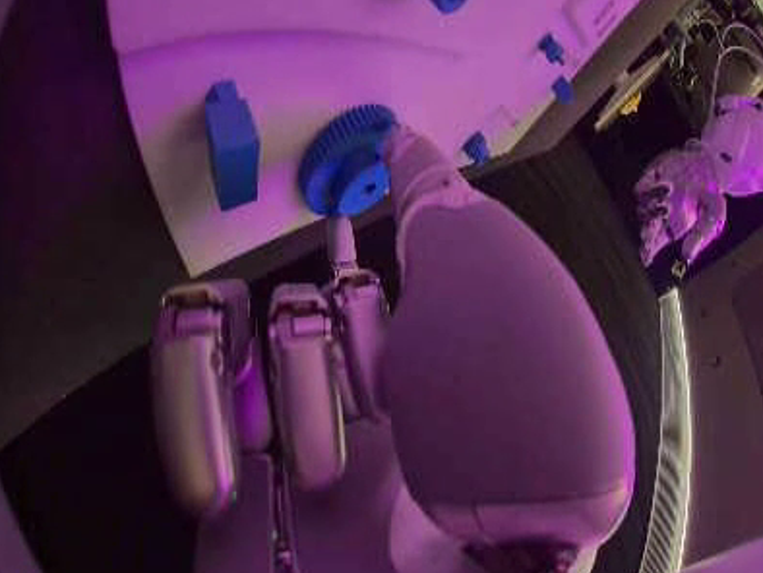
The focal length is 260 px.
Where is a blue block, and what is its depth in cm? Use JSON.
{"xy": [229, 144], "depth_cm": 5.5}
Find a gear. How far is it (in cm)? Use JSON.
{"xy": [351, 165], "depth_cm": 11.9}
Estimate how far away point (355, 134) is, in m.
0.111
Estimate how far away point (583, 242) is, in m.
1.253
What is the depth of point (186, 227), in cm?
8.9
